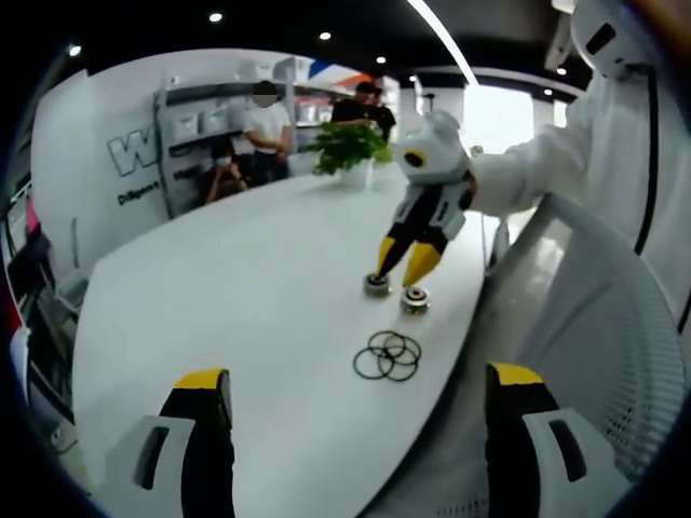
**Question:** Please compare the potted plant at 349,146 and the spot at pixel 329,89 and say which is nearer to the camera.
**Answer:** potted plant at 349,146

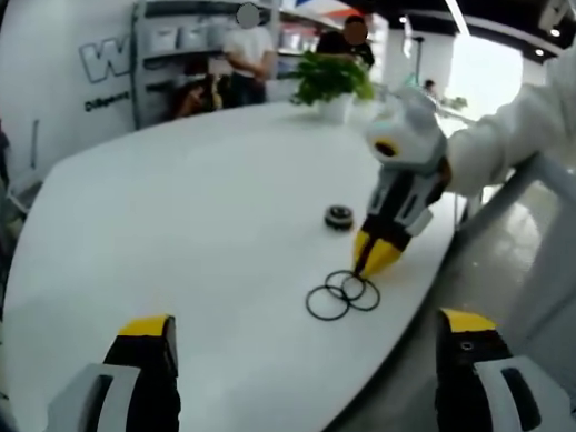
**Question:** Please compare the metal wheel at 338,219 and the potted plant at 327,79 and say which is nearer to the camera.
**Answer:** metal wheel

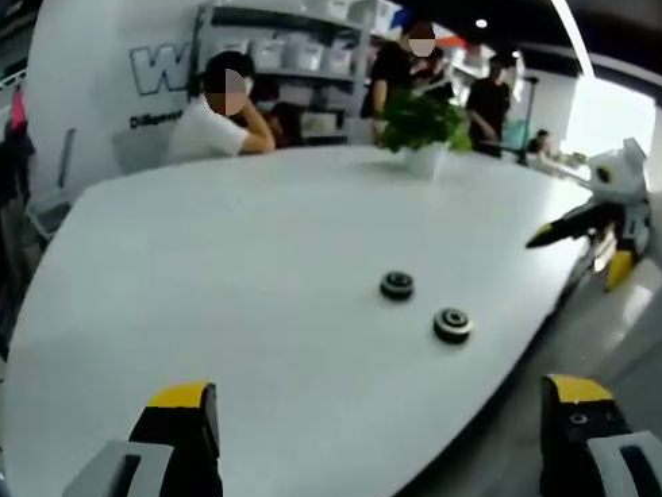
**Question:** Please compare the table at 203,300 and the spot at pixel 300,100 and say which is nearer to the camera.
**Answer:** table at 203,300

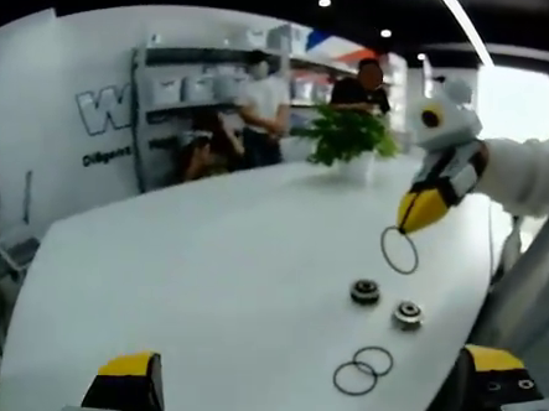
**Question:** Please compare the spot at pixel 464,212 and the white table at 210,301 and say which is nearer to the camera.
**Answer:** white table at 210,301

